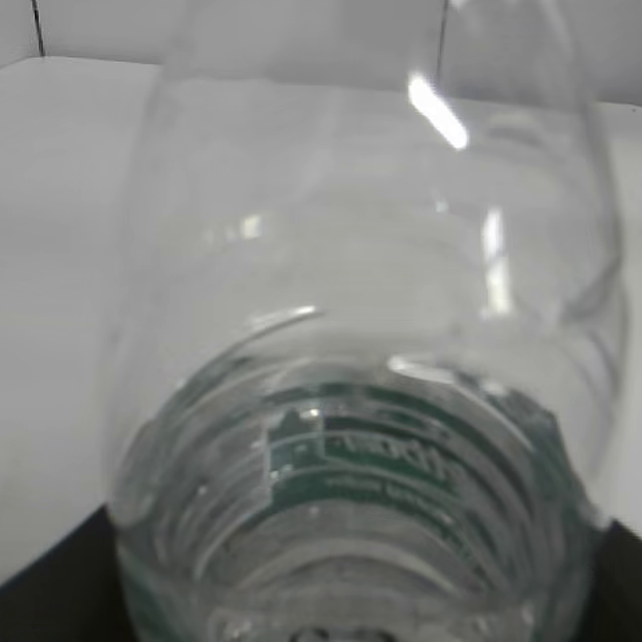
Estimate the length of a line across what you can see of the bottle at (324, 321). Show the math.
Physical size ≈ 23.2 cm
Endpoints: (111, 321), (623, 321)
Size in pixels = 623 - 111 = 512 px
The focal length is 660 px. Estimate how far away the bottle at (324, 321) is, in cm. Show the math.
Depth = focal length · physical size / size in pixels = 660 · 23.2 / 512 = 29.9 cm
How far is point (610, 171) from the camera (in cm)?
47.4
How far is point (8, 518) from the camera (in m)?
0.20
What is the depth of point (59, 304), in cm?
29.5
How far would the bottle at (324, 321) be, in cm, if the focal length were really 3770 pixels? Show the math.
Depth = focal length · physical size / size in pixels = 3770 · 23.2 / 512 = 170.8 cm
